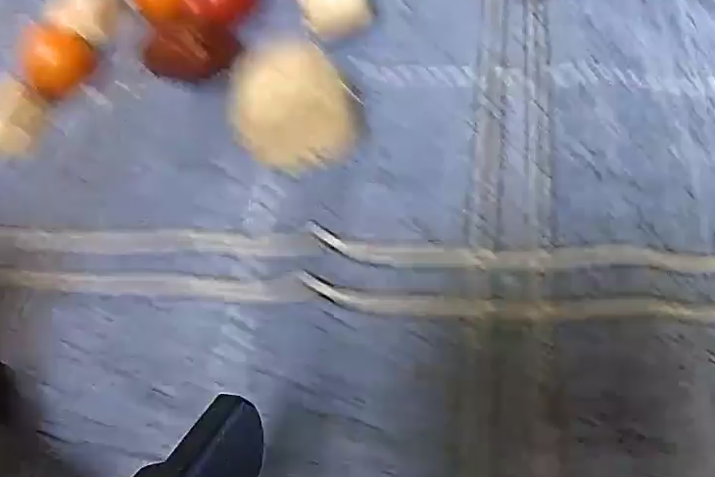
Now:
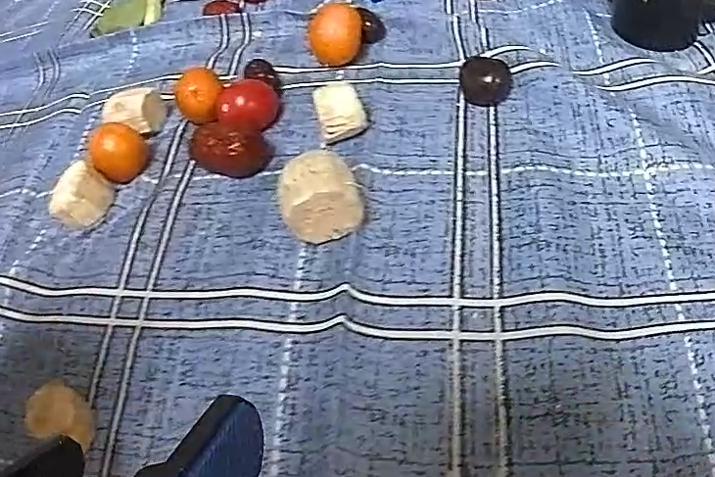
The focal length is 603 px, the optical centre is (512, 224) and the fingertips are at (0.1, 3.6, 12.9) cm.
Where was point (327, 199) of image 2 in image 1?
[303, 109]
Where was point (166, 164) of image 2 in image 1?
[112, 72]
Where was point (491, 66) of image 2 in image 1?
out of view
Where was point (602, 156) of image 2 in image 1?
[683, 61]
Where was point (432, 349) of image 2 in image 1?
[445, 330]
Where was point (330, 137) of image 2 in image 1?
[315, 29]
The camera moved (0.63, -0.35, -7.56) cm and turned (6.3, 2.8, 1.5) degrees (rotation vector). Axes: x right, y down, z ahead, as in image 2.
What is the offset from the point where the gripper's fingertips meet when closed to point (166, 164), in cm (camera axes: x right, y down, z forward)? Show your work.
Same point in image 1: (112, 72)
Lens distortion: too large to triangulate
Depth ≈ 27.7 cm
Right of the camera ≈ -18.2 cm
Down from the camera ≈ -3.2 cm
From the fingertips = (right, down, depth) - fingertips = (-18.2, -3.2, 27.7) - (0.1, 3.6, 12.9) = (-18.3, -6.8, 14.8) cm
Is that point where the fingertips would close? no
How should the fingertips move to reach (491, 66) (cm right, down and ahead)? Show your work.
Same point in image 1: out of view, so can't triangulate
Depth ≈ 30.1 cm
Right of the camera ≈ -1.1 cm
Down from the camera ≈ -8.1 cm
From the fingertips = (right, down, depth) - fingertips = (-1.1, -8.1, 30.1) - (0.1, 3.6, 12.9) = (-1.2, -11.7, 17.2) cm
Is that point where the fingertips would close? no
